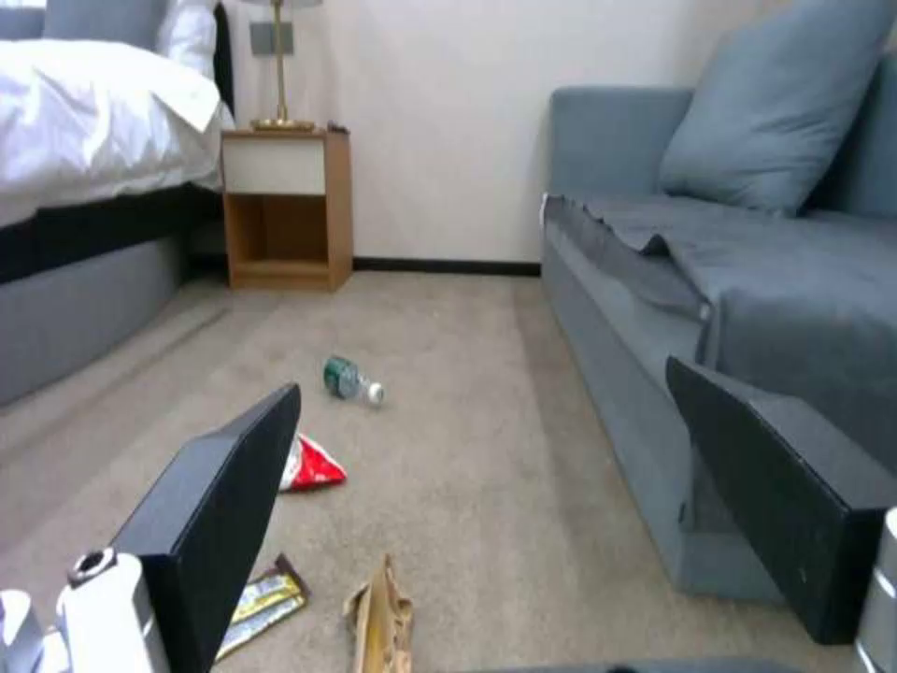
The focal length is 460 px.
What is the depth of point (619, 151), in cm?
169.1
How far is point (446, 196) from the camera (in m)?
1.942
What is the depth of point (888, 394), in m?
0.436
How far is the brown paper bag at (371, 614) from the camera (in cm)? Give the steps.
True size ≈ 7.7 cm
Opposite edges: (344, 614), (412, 614)
Apparent size = 412 - 344 = 68 px
Distance = focal length × true size / apparent size = 460 × 7.7 / 68 = 52.1 cm
